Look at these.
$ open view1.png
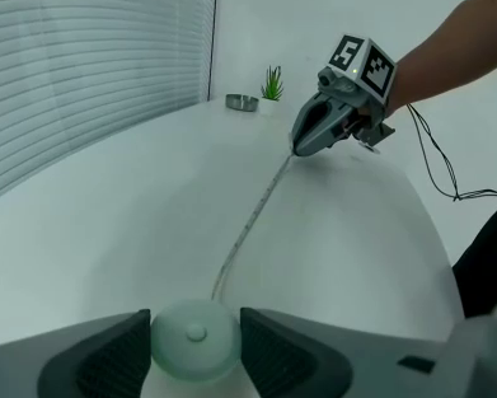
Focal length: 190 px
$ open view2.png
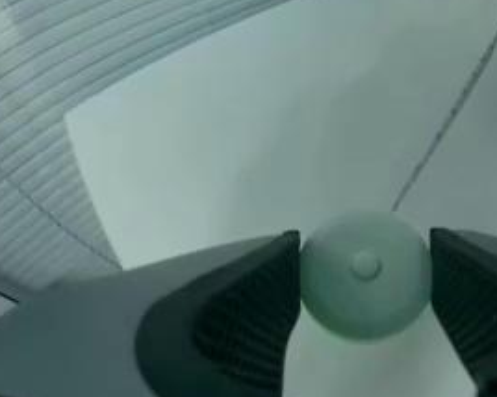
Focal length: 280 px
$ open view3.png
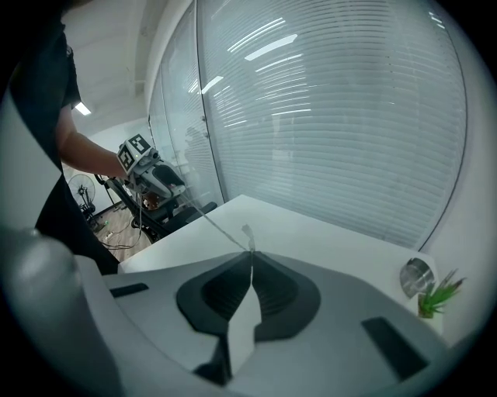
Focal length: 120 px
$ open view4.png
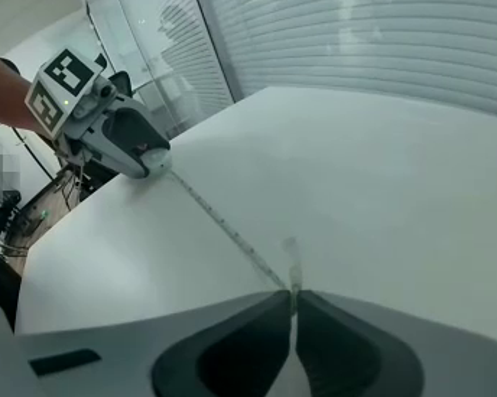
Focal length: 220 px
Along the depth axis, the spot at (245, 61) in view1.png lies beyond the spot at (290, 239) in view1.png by 38 centimeters.
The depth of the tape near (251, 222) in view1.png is 20 centimeters.
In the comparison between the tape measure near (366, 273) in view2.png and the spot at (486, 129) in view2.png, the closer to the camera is the tape measure near (366, 273) in view2.png.
